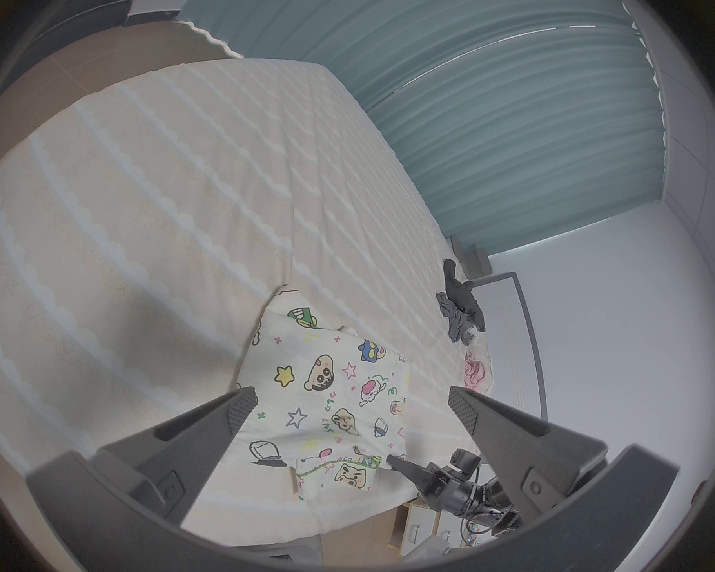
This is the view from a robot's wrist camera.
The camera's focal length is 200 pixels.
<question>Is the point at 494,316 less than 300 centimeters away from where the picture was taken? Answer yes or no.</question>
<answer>Yes</answer>
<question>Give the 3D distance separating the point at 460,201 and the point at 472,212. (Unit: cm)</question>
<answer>15.8</answer>
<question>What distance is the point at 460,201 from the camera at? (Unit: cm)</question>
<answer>147.5</answer>
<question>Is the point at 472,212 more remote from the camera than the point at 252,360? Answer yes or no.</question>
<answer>Yes</answer>
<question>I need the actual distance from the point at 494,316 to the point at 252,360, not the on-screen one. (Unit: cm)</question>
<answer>177.4</answer>
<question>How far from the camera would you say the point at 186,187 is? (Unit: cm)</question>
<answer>18.4</answer>
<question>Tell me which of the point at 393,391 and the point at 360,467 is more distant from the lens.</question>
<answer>point at 393,391</answer>
